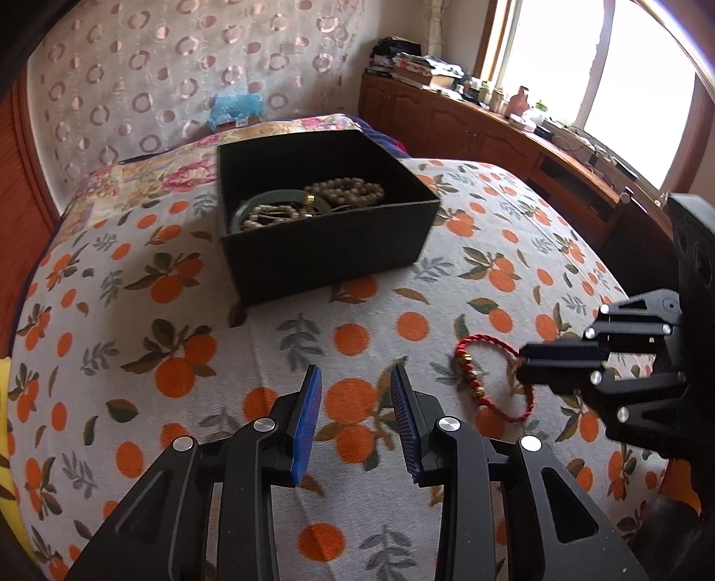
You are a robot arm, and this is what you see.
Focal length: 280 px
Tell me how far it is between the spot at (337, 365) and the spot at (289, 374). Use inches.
It's about 1.0 in.
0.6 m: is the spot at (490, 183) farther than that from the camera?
nope
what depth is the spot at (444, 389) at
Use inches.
That's 5.7 in.
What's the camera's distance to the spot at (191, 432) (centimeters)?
About 11.0 cm.
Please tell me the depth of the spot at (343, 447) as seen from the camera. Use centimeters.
It's about 12.0 cm away.
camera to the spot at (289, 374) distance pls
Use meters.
The camera is 0.138 m from the spot at (289, 374).
